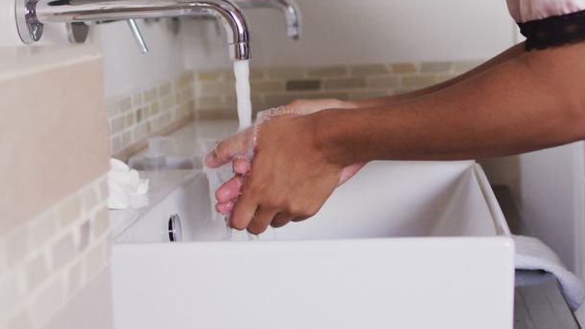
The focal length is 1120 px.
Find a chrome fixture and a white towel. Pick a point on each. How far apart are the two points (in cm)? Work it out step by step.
Chrome fixture: at (127, 11), depth ≈ 103.1 cm
White towel: at (551, 265), depth ≈ 114.0 cm
Gap in the image plane ≈ 48.6 cm
Depth gap = 114.0 − 103.1 = 10.9 cm
Distance = √(gap in the image plane² + depth gap²) = √(48.6² + 10.9²) = 49.8 cm
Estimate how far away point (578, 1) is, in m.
0.830
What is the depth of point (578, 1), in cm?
83.0
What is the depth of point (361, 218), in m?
1.316
